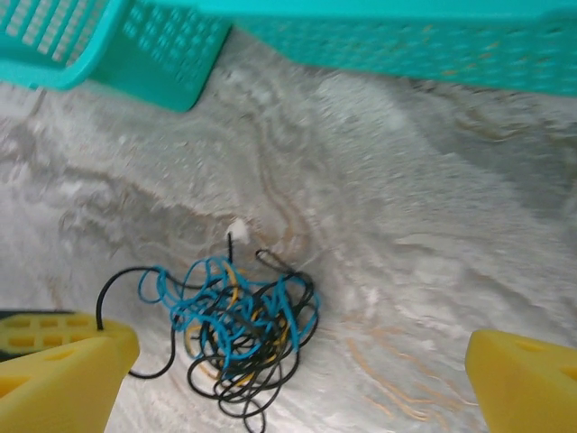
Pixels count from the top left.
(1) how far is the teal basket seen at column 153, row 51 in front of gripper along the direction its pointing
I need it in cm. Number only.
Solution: 19.6
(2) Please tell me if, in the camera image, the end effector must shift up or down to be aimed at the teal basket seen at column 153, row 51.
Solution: up
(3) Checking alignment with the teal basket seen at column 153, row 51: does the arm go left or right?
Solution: left
